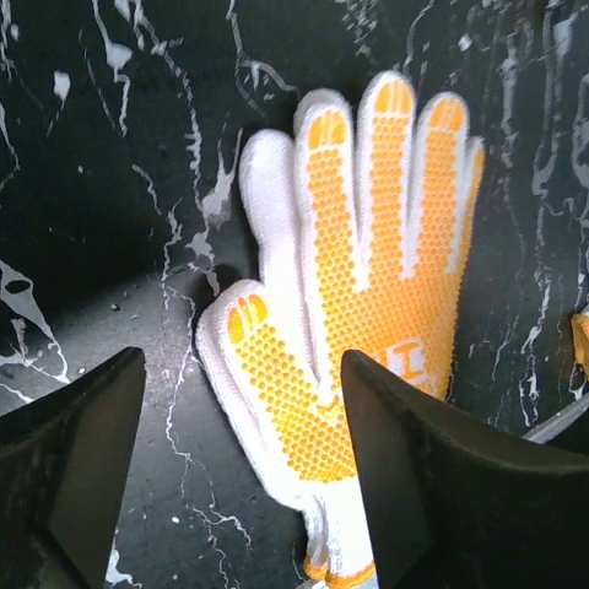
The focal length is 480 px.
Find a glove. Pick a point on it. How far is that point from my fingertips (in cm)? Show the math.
Where the fingertips would meet: pixel (242, 359), depth ~ 14.9 cm
Glove: pixel (361, 226), depth ~ 20.5 cm
Ahead = object depth - fingertip depth = 20.5 - 14.9 = 5.6 cm
Right of the fingertips ~ 5.0 cm
Down from the fingertips ~ -4.9 cm
Straight-line distance = sqrt(ahead**2 + right**2 + down**2) = sqrt(5.6**2 + 5.0**2 + (-4.9)**2) = 9.0 cm
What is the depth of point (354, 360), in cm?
13.7
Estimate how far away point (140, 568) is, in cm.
20.6
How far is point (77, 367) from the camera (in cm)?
17.4
